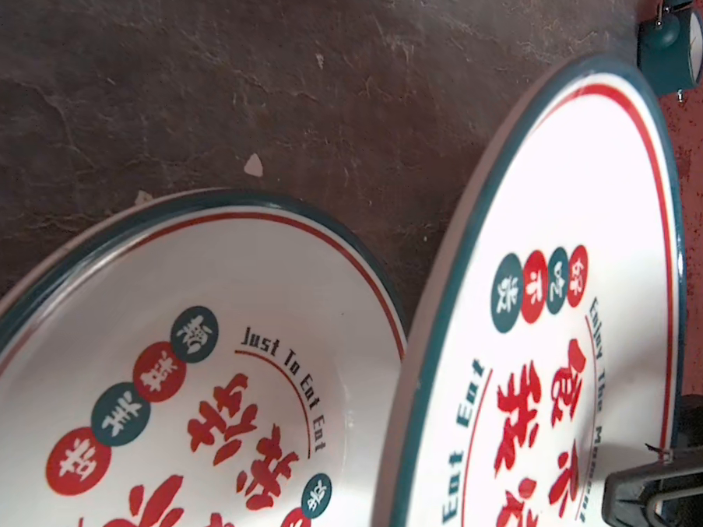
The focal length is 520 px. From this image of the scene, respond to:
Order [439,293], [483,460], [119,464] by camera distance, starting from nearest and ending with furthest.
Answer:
1. [439,293]
2. [483,460]
3. [119,464]

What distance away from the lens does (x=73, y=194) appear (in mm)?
165

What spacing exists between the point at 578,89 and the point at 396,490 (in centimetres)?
9.3

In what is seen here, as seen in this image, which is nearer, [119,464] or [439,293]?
[439,293]

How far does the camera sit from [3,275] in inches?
5.99

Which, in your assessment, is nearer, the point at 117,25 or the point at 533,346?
the point at 533,346

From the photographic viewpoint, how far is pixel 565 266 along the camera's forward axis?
14.9cm

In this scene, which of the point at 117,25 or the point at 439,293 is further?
the point at 117,25

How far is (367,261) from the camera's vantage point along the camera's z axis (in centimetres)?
22.7

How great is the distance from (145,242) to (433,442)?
0.100 meters

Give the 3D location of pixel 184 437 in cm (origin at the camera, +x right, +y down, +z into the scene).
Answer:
(-5.6, 5.5, 17.8)

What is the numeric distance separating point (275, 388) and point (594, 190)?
134 millimetres

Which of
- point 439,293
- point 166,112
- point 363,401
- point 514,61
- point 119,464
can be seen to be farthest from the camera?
point 514,61

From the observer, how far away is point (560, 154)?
131 millimetres

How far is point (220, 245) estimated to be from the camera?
0.177m

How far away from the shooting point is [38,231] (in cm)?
15.9

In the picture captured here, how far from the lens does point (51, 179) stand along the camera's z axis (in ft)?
0.529

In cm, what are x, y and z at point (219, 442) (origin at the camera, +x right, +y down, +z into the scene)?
(-4.7, 6.1, 18.8)

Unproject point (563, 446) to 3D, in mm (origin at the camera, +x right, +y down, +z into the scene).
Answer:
(70, 57, 167)

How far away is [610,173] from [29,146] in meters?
0.167

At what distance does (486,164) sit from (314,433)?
0.522ft

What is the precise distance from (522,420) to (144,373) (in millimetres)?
115

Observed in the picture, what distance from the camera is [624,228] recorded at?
16.6 cm
